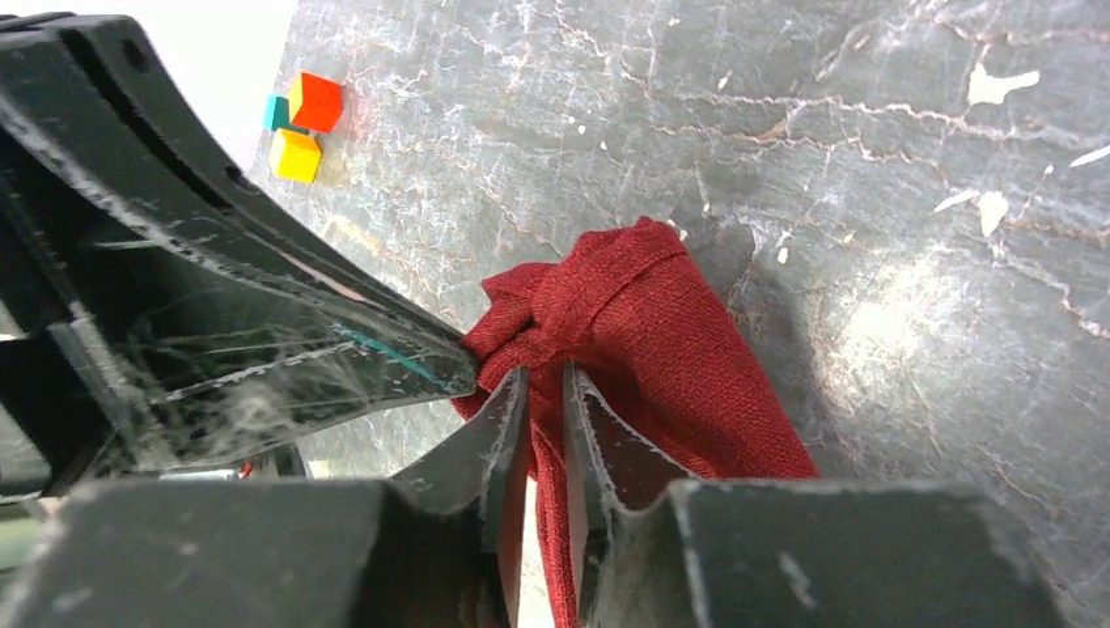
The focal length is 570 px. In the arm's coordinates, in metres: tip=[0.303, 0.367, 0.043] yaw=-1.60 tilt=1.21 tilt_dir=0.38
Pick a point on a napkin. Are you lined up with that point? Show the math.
Napkin: at (656, 340)
Where the gripper would land if lowered straight down: (546, 379)
Error right in the image ≈ 0.034 m
Error up in the image ≈ 0.008 m
Image right, in the arm's axes = (cos(yaw), sin(yaw)) = (cos(-1.60), sin(-1.60)) = (-0.029, -1.000)
Image up, in the arm's axes = (-sin(yaw), cos(yaw)) = (1.000, -0.029)
Move = error right × image right + error up × image up = 0.034 × (-0.029, -1.000) + 0.008 × (1.000, -0.029) = (0.007, -0.034) m
New position = tip + move = (0.303, 0.367) + (0.007, -0.034) = (0.310, 0.333) m
Length of the move = √(0.007² + (-0.034)²) = 0.035 m
Lined up (within 0.02 m)? 0.035 ≥ 0.02, so no
